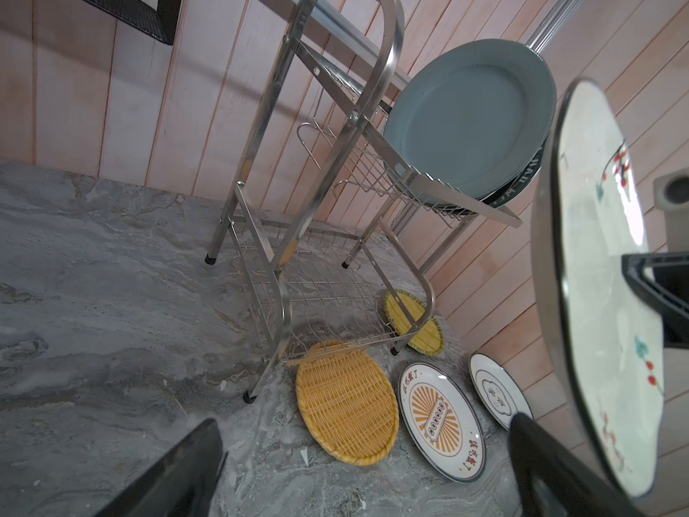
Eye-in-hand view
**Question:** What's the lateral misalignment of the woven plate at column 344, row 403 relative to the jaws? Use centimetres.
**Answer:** From here, 2.5 centimetres to the left.

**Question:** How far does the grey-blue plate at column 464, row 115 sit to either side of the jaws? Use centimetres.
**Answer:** Probably 15.1 centimetres to the right.

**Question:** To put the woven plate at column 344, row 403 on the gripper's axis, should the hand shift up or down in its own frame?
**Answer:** Go down.

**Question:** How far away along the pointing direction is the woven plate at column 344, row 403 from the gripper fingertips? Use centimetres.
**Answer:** 24.6 centimetres more.

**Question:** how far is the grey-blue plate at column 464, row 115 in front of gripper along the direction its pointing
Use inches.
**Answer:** Roughly 15.7 inches ahead of the tips.

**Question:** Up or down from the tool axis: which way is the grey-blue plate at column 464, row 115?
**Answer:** The gripper should go up.

